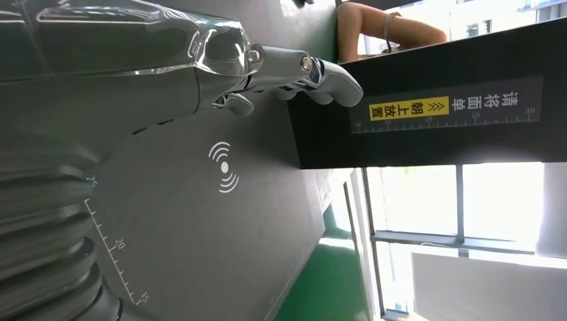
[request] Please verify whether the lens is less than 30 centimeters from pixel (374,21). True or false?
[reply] false
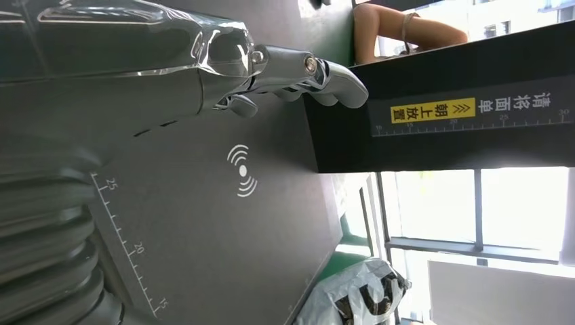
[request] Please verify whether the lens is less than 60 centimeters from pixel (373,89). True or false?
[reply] true
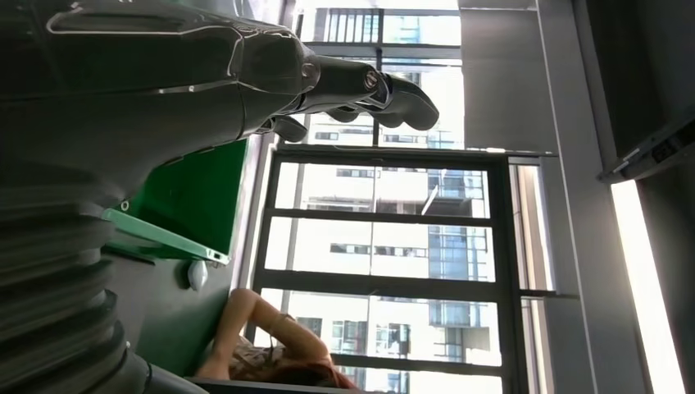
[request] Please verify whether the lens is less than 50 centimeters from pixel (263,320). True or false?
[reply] false
